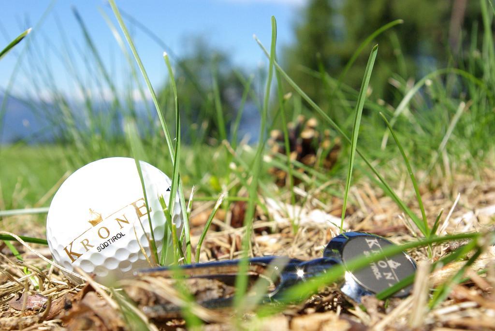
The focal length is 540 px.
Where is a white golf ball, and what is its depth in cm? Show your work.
Pixel: (109, 219)
Endpoints: (54, 259), (166, 175)
Span in pixels = √((166 − 54)² + (259 − 175)²) = 140 px
Real span ≈ 4.6 cm
Distance from the camera = focal length × real span ÷ span in pixels = 540 × 4.6 ÷ 140 = 17.7 cm
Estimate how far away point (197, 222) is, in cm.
27.0
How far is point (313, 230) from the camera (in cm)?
23.1
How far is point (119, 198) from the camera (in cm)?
17.6
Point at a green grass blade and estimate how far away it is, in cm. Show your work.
Pixel: (254, 179)
Endpoints: (238, 307), (273, 16)
Span in pixels = √((273 − 238)² + (307 − 16)²) = 293 px
Real span ≈ 7.3 cm
Distance from the camera = focal length × real span ÷ span in pixels = 540 × 7.3 ÷ 293 = 13.5 cm
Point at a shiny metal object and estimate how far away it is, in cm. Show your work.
Pixel: (309, 269)
Endpoints: (137, 275), (414, 264)
Span in pixels = √((414 − 137)² + (275 − 264)²) = 277 px
Real span ≈ 7.4 cm
Distance from the camera = focal length × real span ÷ span in pixels = 540 × 7.4 ÷ 277 = 14.4 cm
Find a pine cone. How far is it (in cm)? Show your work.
Pixel: (304, 147)
Endpoints: (270, 152), (339, 140)
Span in pixels = √((339 − 270)² + (152 − 140)²) = 70 px
Real span ≈ 4.6 cm
Distance from the camera = focal length × real span ÷ span in pixels = 540 × 4.6 ÷ 70 = 35.5 cm
